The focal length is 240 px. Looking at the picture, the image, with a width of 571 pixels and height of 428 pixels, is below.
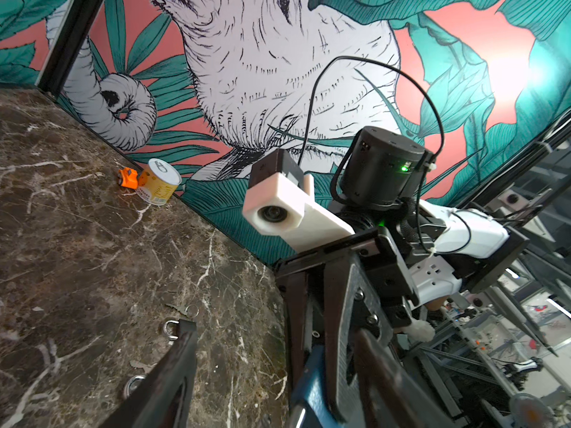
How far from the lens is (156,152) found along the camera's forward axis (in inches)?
24.46

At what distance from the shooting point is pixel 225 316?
44.7 centimetres

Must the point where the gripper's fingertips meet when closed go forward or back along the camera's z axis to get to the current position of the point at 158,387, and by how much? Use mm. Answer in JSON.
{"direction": "back", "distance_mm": 29}

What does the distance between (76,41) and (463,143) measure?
0.977 m

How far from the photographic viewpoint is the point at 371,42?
1.798ft

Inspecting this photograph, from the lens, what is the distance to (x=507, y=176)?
69.4 cm

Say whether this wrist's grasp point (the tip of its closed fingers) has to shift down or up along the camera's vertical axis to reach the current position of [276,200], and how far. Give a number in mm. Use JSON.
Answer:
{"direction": "up", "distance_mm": 56}

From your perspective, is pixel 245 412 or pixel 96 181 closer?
pixel 245 412

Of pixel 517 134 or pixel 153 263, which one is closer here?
pixel 153 263

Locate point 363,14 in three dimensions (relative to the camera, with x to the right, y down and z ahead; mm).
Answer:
(170, -412, 526)

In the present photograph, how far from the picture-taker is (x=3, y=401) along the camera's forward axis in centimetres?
19.8

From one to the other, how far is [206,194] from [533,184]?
0.902m

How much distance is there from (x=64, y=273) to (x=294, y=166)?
0.330m

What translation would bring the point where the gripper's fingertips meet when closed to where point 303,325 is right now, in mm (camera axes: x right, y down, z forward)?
(17, 19, 64)

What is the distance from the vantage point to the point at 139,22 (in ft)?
1.671

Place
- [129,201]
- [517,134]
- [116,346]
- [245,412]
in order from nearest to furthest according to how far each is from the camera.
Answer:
[116,346], [245,412], [129,201], [517,134]

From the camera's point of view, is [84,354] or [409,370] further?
[409,370]

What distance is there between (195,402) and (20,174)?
39.7 cm

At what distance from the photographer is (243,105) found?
0.589 m

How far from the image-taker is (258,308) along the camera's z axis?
0.533 m

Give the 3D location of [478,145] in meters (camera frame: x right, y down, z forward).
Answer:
(0.515, -0.174, 0.669)

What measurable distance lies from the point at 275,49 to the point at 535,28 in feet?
1.934

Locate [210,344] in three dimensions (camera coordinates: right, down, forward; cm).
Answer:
(-12.2, 19.4, 38.5)

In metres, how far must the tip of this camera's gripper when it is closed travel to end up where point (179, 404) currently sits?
0.035

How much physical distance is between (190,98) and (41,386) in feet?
1.812

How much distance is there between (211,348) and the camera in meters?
0.380

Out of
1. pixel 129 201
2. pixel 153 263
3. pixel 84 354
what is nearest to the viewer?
pixel 84 354
